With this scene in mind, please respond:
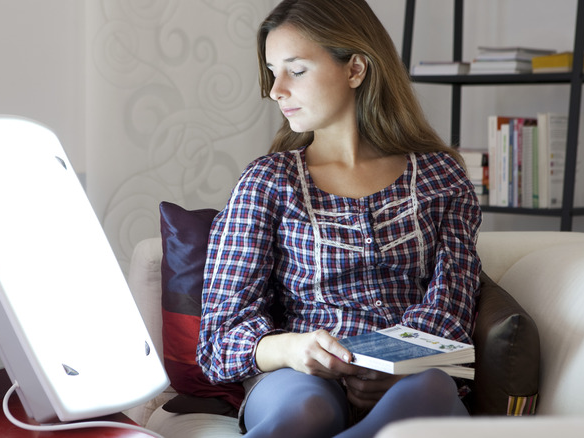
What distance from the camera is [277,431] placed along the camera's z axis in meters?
1.22

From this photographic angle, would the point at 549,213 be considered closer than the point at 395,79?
No

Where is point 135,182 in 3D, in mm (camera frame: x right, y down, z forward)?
(-490, -114, 2610)

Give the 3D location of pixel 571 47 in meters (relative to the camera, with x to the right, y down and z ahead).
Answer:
(0.96, -0.59, 2.89)

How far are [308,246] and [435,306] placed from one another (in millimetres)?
255

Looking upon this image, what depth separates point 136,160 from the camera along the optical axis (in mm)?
2608

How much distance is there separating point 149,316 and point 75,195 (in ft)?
1.60

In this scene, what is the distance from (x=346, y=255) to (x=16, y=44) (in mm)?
1347

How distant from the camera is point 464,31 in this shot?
320 centimetres

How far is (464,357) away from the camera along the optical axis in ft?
4.33

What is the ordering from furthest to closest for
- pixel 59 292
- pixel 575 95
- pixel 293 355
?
pixel 575 95
pixel 293 355
pixel 59 292

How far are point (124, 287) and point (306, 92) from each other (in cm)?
57

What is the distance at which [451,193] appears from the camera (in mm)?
1643

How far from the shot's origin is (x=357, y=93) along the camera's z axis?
1.73m

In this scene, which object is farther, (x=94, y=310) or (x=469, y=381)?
(x=469, y=381)

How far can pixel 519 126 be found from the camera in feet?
8.88

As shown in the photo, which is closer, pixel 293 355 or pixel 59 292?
pixel 59 292

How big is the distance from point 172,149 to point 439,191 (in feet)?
4.08

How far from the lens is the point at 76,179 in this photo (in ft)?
4.26

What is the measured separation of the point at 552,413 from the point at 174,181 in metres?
1.61

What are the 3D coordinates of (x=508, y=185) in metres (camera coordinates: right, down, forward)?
(0.71, -0.11, 2.75)

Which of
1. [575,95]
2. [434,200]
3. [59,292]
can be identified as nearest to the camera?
[59,292]

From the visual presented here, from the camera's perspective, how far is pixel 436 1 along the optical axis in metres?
3.25
